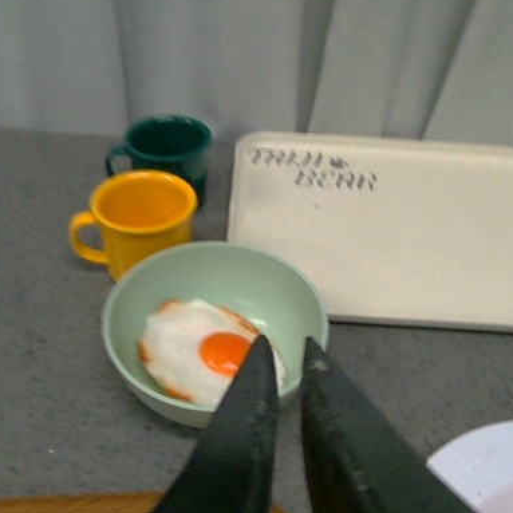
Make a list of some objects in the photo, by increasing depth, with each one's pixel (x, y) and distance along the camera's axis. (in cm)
- fried egg: [193, 348], 34.0 cm
- green bowl: [257, 284], 37.4 cm
- yellow mug: [138, 214], 42.9 cm
- dark green mug: [177, 145], 50.5 cm

